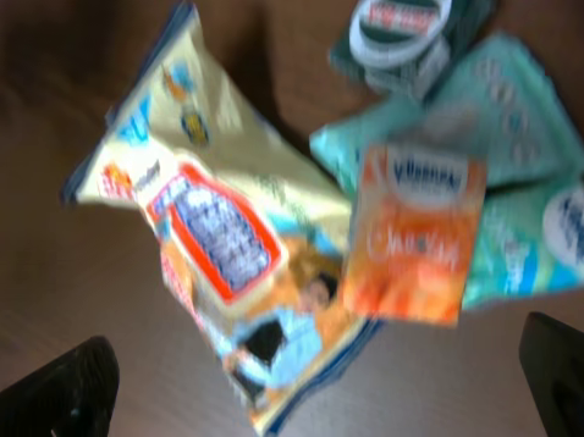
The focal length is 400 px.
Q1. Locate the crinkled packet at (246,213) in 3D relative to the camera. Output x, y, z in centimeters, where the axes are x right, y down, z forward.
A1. (-3.3, -0.1, 21.8)

